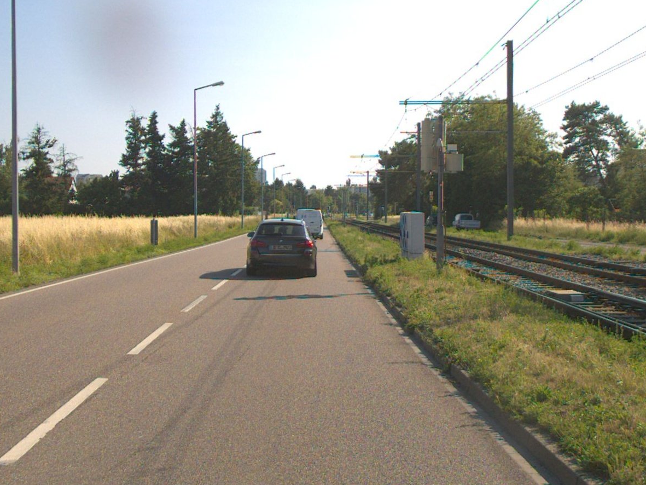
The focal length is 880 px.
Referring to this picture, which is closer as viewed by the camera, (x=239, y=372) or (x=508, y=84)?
(x=239, y=372)

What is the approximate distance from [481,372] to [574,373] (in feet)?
2.90

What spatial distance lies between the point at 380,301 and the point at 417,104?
3442cm

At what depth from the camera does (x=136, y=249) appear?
1350 inches

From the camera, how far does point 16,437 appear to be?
20.1 ft

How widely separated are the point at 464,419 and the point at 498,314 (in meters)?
4.86

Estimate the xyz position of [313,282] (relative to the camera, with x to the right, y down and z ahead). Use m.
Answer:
(-0.24, 0.93, 21.47)

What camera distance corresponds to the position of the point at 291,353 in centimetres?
1038

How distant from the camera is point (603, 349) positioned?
895cm

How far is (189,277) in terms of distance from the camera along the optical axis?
73.9 feet

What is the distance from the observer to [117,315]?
45.5 ft

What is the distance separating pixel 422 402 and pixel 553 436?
1.73 m

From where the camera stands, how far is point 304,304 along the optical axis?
16227 millimetres

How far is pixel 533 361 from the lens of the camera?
8260 millimetres

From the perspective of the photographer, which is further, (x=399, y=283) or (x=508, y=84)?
(x=508, y=84)

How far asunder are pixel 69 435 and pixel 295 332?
243 inches

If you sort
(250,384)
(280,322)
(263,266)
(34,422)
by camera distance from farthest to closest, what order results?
(263,266), (280,322), (250,384), (34,422)

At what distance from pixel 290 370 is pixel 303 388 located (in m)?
0.86

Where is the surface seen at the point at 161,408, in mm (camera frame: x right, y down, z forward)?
(-1324, 1291, 7219)

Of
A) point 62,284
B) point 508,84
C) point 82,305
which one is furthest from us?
point 508,84

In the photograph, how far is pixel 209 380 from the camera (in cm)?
847

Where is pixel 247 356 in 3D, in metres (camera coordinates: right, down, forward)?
(-0.86, 1.23, 10.03)

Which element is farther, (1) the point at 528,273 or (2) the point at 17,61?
(1) the point at 528,273
